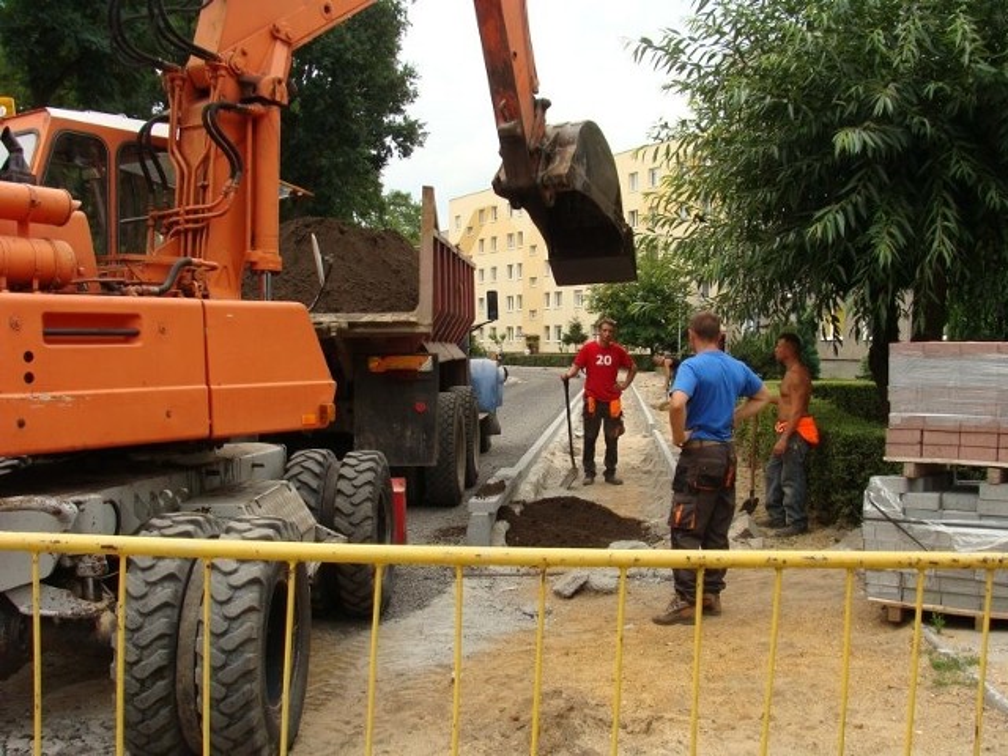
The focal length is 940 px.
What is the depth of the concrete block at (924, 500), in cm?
509.0
